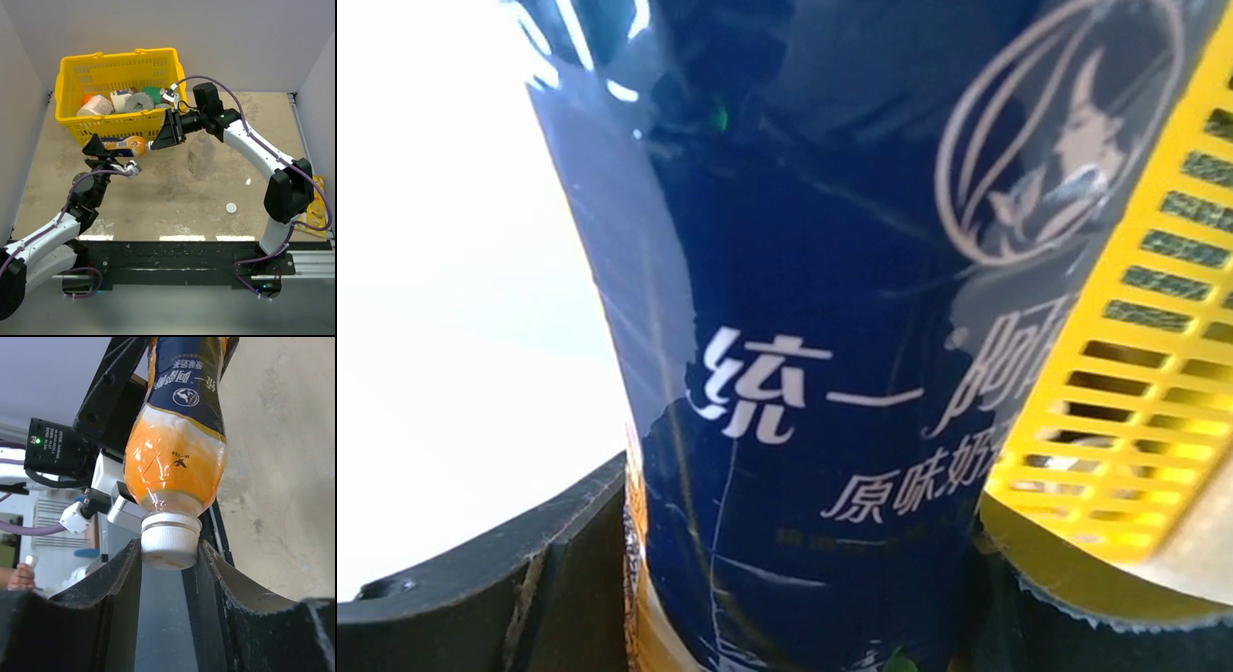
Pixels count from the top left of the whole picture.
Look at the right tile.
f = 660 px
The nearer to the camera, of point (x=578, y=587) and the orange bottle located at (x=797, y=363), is the orange bottle located at (x=797, y=363).
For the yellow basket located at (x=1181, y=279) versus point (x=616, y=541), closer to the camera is point (x=616, y=541).
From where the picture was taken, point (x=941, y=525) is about 7.6 centimeters away.
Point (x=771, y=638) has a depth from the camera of 8.3 centimeters.
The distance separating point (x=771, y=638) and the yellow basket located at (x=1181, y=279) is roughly 23.8 centimeters.
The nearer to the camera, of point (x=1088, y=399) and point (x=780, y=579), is point (x=780, y=579).
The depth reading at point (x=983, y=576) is 8.1 centimeters.
